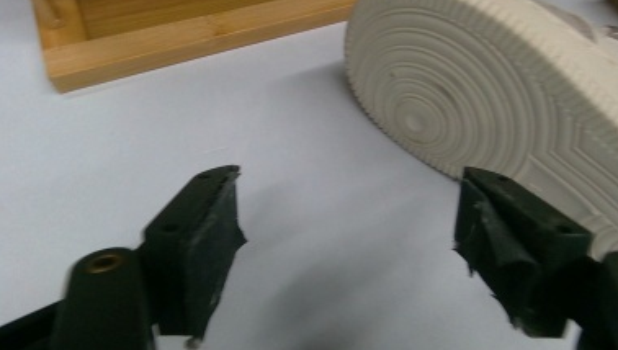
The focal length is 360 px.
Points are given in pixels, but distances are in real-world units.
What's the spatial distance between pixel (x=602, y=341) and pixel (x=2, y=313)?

A straight line from pixel (x=602, y=341) to pixel (x=2, y=313) would be 0.161 meters long.

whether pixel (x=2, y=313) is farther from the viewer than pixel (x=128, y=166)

No

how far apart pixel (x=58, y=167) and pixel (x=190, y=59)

A straight line from pixel (x=58, y=167) to pixel (x=190, y=59) would be 0.079 meters long.

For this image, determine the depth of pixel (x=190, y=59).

Pixel (x=190, y=59) has a depth from the camera of 0.184 meters.

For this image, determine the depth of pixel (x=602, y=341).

Pixel (x=602, y=341) appears at a camera distance of 0.060 meters.

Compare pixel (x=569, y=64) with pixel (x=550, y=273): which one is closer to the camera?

Of pixel (x=569, y=64) and pixel (x=550, y=273), the shallower in depth is pixel (x=550, y=273).

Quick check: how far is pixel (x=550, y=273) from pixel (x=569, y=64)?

The segment joining pixel (x=550, y=273) and pixel (x=569, y=64) has a length of 0.062 meters.

